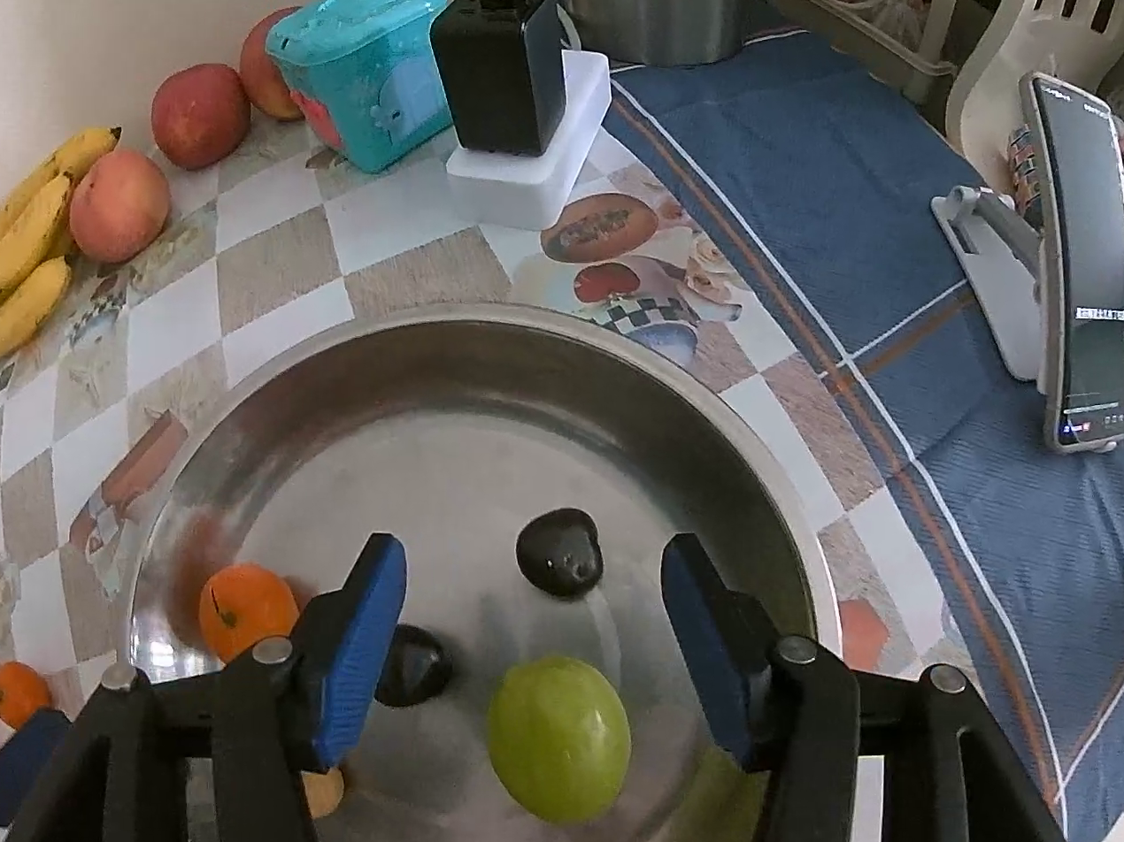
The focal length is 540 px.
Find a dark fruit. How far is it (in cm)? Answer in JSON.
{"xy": [558, 550], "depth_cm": 15.3}
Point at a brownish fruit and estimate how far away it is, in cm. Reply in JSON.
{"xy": [200, 115], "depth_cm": 26.1}
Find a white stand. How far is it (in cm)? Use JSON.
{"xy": [514, 191], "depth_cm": 21.3}
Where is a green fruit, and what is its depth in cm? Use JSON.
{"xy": [558, 730], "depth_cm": 11.8}
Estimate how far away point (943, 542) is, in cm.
15.1
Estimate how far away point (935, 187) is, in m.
0.221
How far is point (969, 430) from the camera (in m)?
0.166
